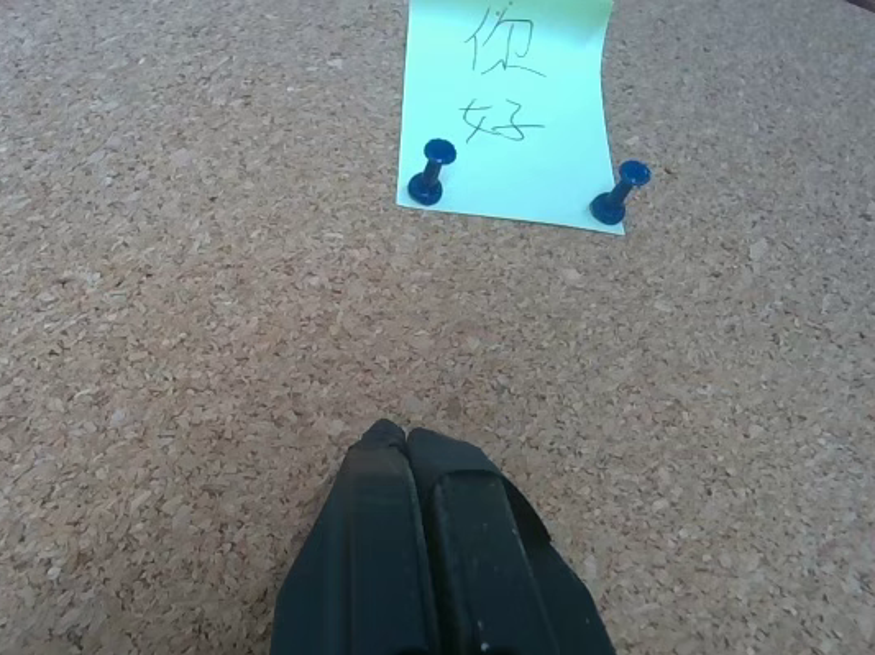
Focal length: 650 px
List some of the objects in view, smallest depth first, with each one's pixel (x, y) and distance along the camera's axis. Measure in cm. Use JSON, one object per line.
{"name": "blue push pin", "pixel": [426, 187], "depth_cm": 14.1}
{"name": "blue push pin", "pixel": [609, 207], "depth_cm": 14.3}
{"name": "green sticky note", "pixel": [514, 86], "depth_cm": 16.9}

